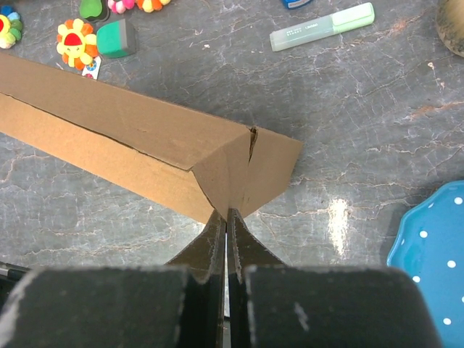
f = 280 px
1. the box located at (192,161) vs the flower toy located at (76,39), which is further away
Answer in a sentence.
In this photo, of the box located at (192,161) and the flower toy located at (76,39), the more distant one is the flower toy.
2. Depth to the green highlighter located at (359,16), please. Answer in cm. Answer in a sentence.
The distance between the lens and the green highlighter located at (359,16) is 31.4 centimeters.
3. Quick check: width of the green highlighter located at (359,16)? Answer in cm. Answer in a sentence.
A gripper closing on the green highlighter located at (359,16) needs an opening of about 2.2 centimeters.
